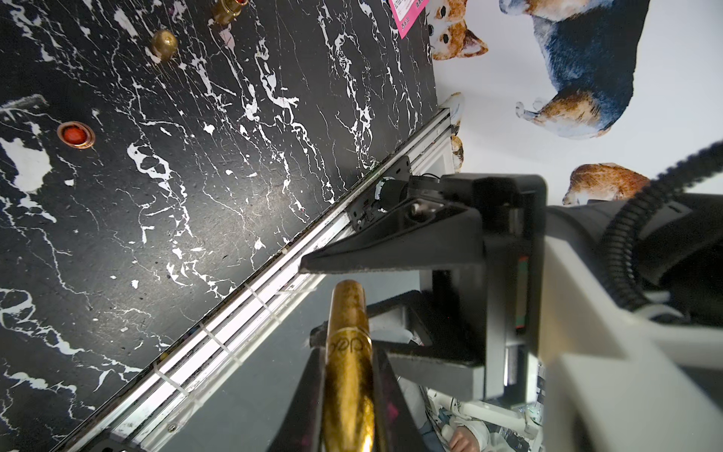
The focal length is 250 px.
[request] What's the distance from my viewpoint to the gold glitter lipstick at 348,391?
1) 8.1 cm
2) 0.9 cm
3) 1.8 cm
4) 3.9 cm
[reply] 1)
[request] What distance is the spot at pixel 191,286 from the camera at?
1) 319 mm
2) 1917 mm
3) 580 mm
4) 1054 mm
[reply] 1)
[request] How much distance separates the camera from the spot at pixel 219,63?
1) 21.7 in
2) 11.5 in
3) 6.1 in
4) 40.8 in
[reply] 2)
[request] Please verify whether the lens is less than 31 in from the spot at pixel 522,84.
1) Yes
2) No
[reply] 1)
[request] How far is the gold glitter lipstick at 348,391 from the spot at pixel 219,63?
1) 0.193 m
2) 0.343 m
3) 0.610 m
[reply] 2)
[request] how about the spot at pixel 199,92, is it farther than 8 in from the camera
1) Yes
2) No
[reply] 1)
